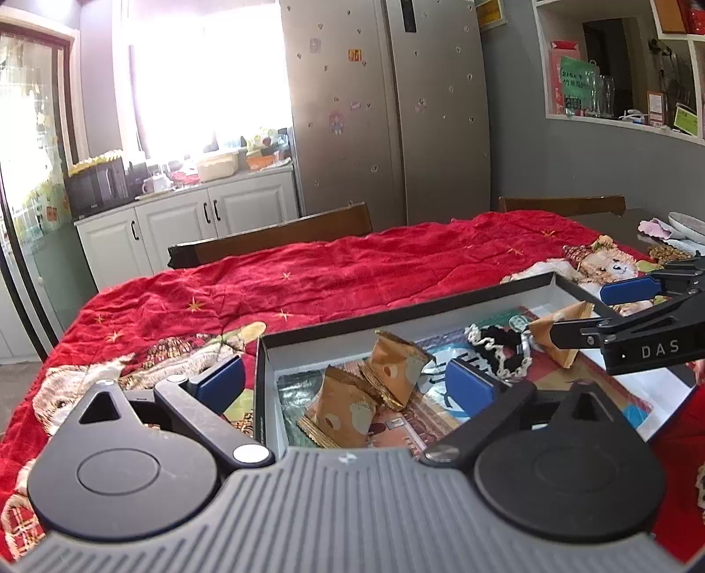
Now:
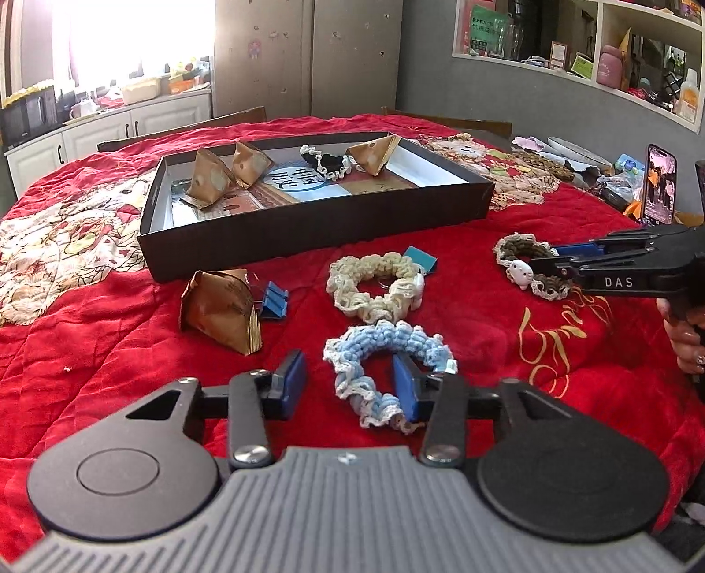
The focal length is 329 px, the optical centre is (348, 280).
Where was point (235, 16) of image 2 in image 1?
[311, 86]
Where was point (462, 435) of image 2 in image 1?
on the gripper
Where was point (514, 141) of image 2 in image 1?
[640, 228]
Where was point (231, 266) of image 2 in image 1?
out of view
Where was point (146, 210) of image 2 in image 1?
hidden
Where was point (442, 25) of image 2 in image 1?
[529, 82]
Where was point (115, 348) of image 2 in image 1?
out of view
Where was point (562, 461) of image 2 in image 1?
on the gripper
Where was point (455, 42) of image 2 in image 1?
[547, 101]
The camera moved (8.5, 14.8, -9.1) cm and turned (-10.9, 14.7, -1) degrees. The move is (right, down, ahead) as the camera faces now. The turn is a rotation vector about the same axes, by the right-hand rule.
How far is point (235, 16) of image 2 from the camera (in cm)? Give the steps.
In image 1: (311, 86)
Lens distortion: too large to triangulate
Depth ≈ 99.4 cm
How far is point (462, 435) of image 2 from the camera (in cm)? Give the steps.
In image 1: it moves with the camera, so can't triangulate
Depth ≈ 6.6 cm
